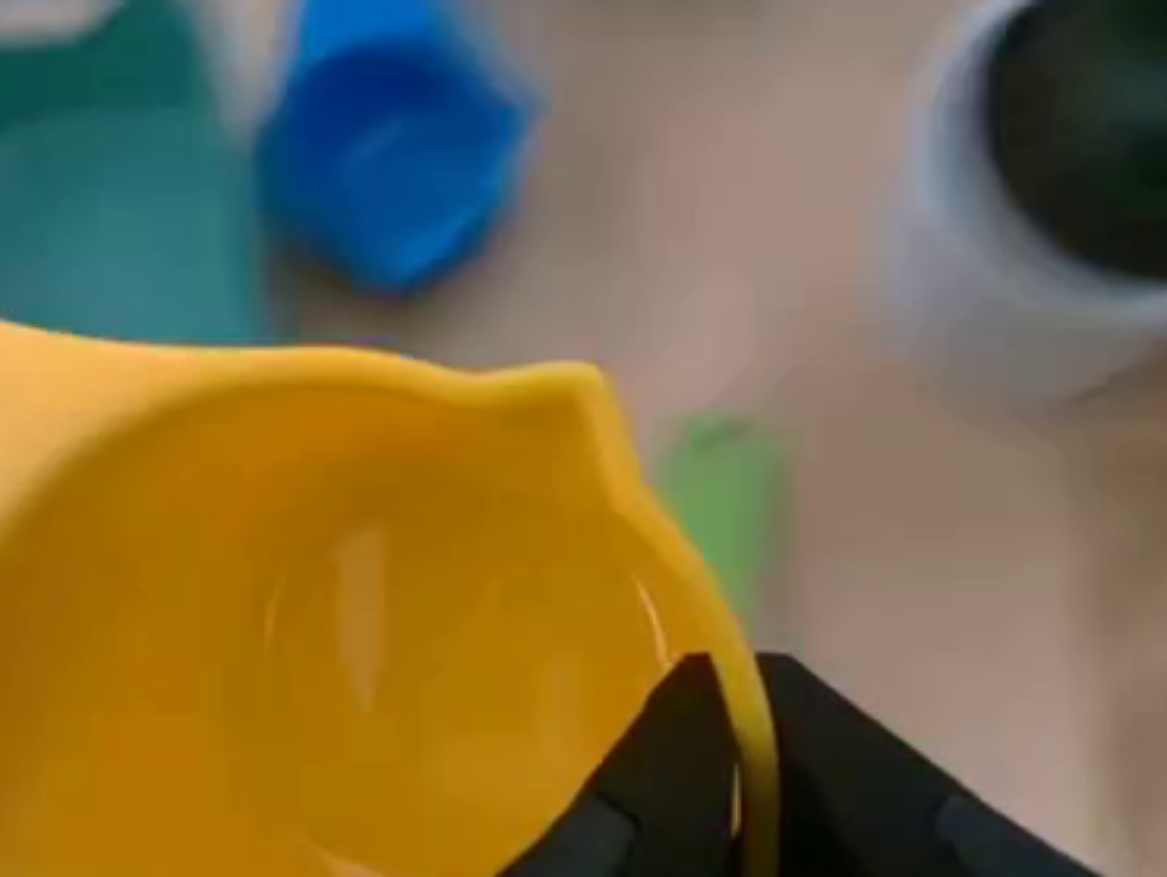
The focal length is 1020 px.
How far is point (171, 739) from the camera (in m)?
0.120
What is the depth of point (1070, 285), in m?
0.235
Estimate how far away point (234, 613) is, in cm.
12.5
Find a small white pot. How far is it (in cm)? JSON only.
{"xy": [1026, 323], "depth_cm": 25.0}
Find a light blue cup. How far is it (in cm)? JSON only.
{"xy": [395, 124], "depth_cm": 29.8}
